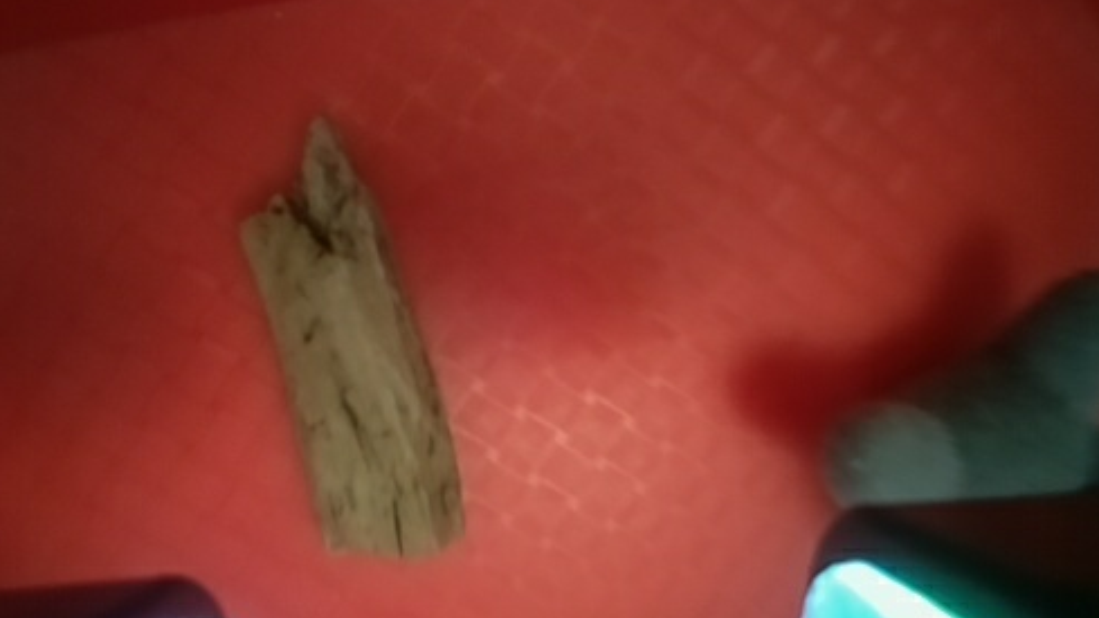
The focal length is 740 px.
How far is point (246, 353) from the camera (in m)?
0.112
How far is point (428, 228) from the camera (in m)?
0.114
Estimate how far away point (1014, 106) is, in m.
0.128
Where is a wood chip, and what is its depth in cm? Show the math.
Pixel: (356, 371)
Edge pixels: (299, 167), (406, 555)
Span in pixels = √((406 − 299)² + (555 − 167)²) = 402 px
Physical span ≈ 5.9 cm
Distance = focal length × physical span ÷ span in pixels = 740 × 5.9 ÷ 402 = 10.9 cm
